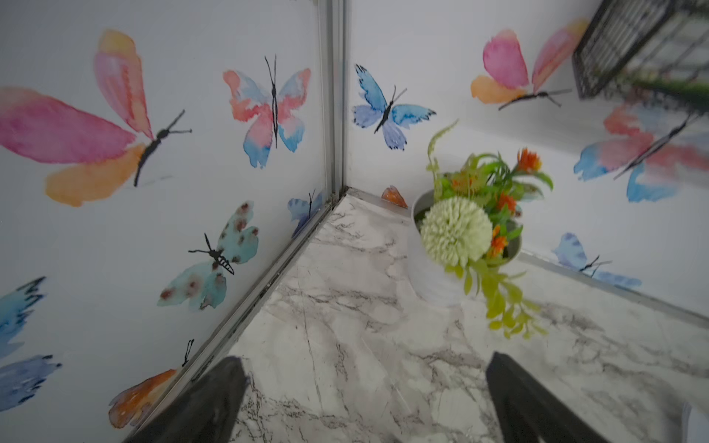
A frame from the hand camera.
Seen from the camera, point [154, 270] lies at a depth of 270 millimetres.
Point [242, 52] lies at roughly 280 millimetres from the camera.
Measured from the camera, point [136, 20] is 193 millimetres away.
